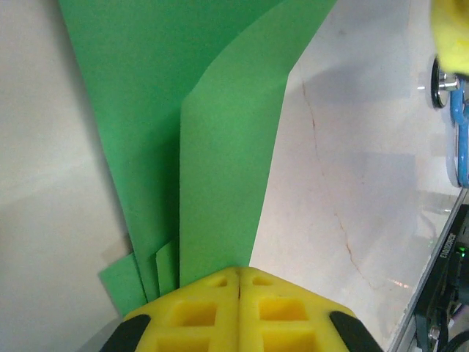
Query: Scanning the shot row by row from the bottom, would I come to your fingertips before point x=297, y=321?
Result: no
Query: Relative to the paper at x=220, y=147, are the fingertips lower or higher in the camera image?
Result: lower
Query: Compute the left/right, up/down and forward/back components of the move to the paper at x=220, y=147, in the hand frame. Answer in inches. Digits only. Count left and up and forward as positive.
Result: [+0.2, +1.8, +0.0]
